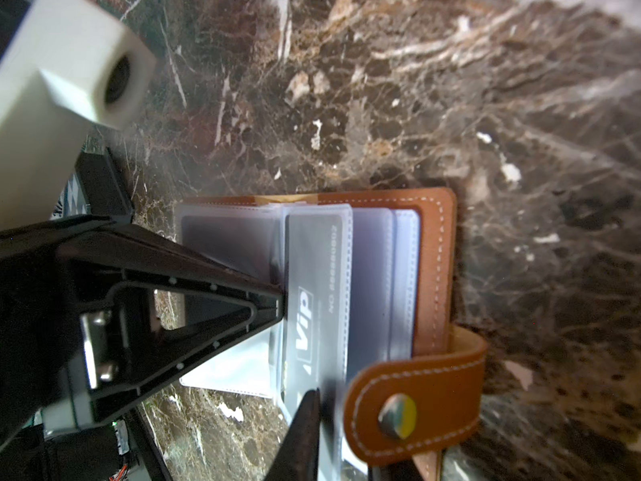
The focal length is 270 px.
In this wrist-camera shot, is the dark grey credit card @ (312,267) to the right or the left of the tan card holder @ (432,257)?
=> left
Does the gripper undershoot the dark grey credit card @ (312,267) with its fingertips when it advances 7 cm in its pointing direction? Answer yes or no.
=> no
